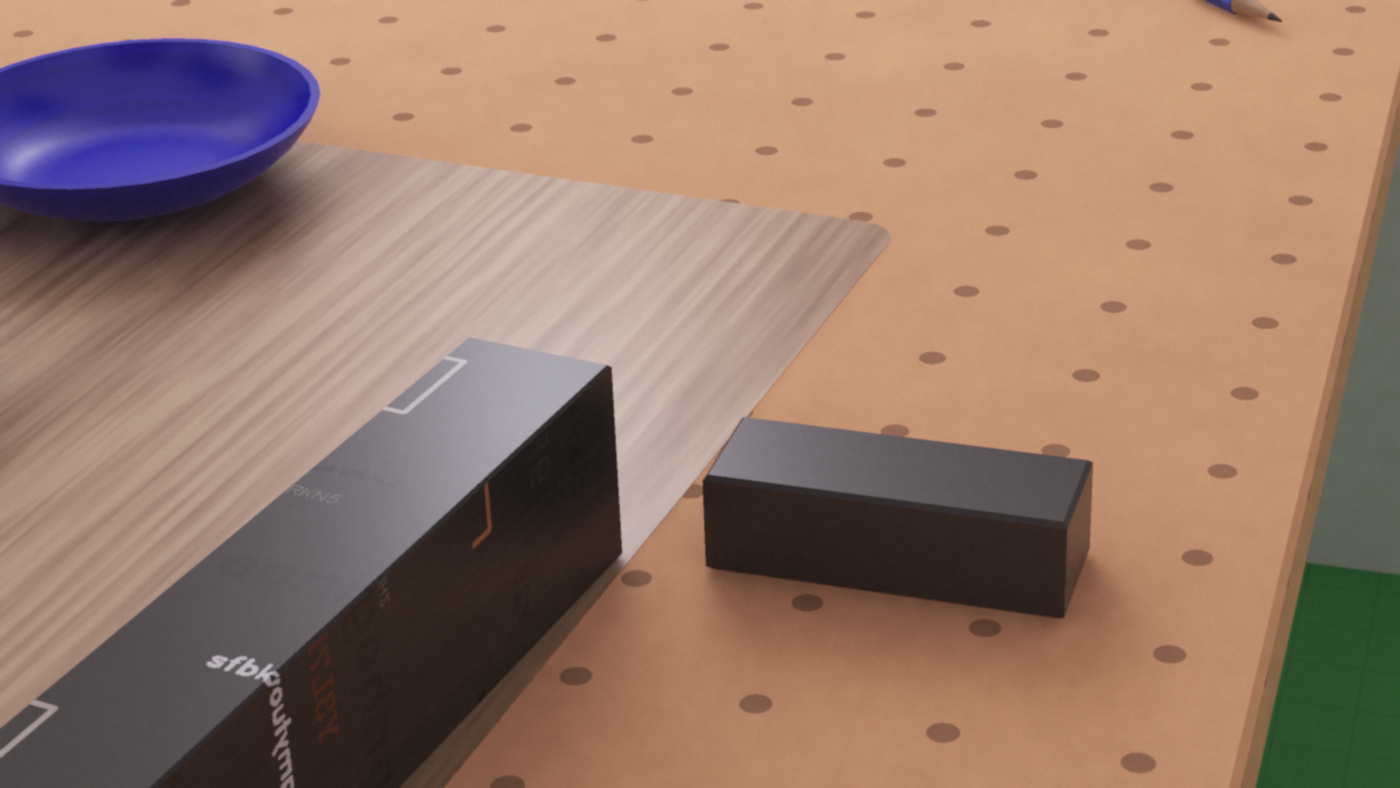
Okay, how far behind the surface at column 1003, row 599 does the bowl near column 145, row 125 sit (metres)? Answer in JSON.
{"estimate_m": 0.259}

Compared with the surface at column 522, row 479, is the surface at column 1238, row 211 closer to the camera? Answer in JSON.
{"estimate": false}

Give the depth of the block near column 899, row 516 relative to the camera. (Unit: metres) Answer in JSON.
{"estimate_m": 0.597}

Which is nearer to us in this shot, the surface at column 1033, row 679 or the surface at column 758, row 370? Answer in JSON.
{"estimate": "surface at column 1033, row 679"}

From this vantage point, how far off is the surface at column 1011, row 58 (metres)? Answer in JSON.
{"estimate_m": 0.896}

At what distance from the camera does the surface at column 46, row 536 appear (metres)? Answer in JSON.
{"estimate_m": 0.644}

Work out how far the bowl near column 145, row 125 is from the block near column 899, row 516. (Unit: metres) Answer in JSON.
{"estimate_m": 0.360}

